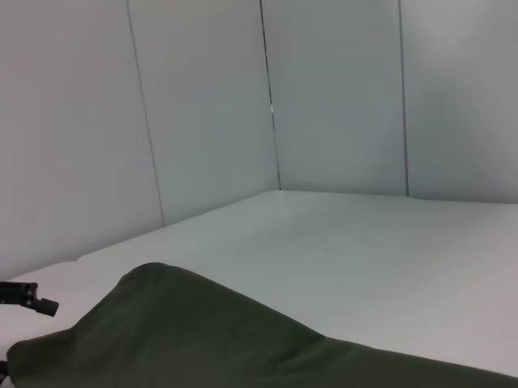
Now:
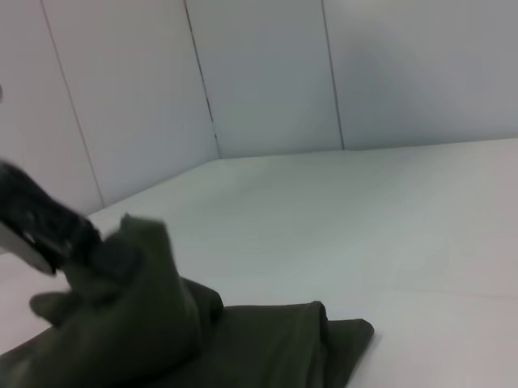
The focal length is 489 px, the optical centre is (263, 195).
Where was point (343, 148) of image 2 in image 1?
[407, 195]
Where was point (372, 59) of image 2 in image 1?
[449, 109]
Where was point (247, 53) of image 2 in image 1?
[319, 90]
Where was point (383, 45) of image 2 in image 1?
[461, 96]
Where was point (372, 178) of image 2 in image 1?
[438, 232]
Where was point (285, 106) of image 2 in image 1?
[352, 145]
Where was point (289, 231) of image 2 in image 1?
[346, 280]
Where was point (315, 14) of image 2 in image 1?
[393, 59]
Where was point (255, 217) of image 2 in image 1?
[312, 258]
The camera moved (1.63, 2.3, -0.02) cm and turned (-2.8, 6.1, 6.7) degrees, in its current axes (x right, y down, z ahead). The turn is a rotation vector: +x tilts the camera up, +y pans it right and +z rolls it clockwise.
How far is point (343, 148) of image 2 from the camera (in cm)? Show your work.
Match in image 1: (407, 195)
Lens distortion: small
With the camera's turn undone = (407, 195) rotated by (2.8, -6.1, -6.7) degrees = (350, 158)
Parallax in y = 158 - 148 = 10 px
Pixels from centre = 158 - 195 = -37 px
Depth = (focal length · move down - pixels from centre · move ahead) / parallax = (489 · 2.3 - (-37) · (-0.02)) / 10 = (1124.7 - 0.74) / 10 = 1123.96 / 10 = 112.4 cm
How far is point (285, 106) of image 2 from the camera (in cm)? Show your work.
Match in image 1: (352, 145)
Lens distortion: small
With the camera's turn undone = (352, 145) rotated by (2.8, -6.1, -6.7) degrees = (292, 115)
Parallax in y = 115 - 106 = 9 px, too small to triangulate
Estimated depth ≈ 116.9 cm
